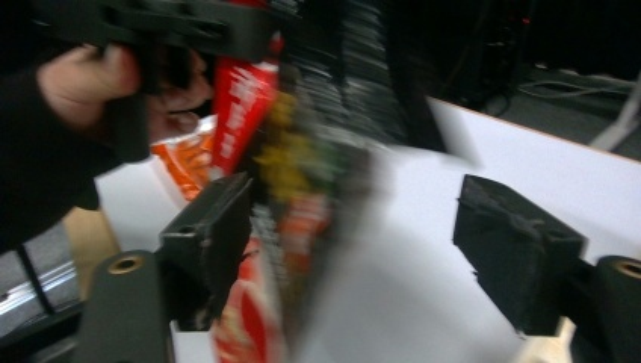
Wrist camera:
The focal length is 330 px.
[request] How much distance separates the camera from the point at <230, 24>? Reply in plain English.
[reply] Maybe 14.7 cm.
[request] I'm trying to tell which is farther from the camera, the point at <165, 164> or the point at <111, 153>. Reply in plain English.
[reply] The point at <165, 164> is further away.
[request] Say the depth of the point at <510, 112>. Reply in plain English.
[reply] I'd say 166.0 cm.
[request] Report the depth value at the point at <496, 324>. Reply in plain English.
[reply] 25.7 cm or so.
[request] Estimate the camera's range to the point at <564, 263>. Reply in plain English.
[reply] 6.6 cm or so.
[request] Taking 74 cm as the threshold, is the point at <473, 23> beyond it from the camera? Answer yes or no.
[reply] yes
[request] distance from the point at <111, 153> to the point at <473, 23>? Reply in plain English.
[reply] 155.8 cm
